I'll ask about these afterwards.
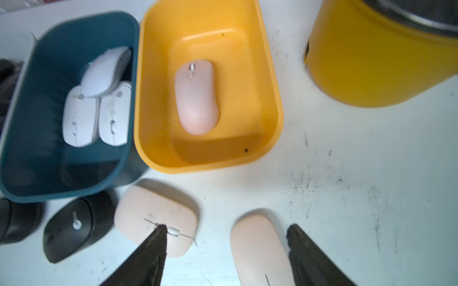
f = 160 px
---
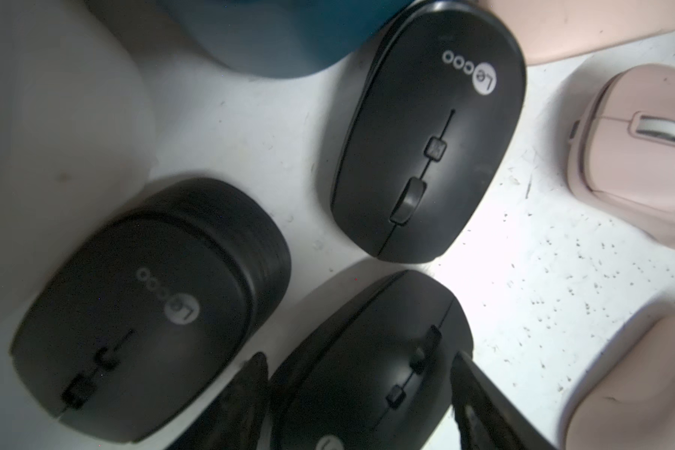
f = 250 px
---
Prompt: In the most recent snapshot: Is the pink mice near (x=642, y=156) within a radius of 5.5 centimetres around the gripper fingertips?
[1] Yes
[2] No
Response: [2] No

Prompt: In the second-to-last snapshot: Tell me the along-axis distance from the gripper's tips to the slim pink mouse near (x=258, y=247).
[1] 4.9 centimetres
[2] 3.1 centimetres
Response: [1] 4.9 centimetres

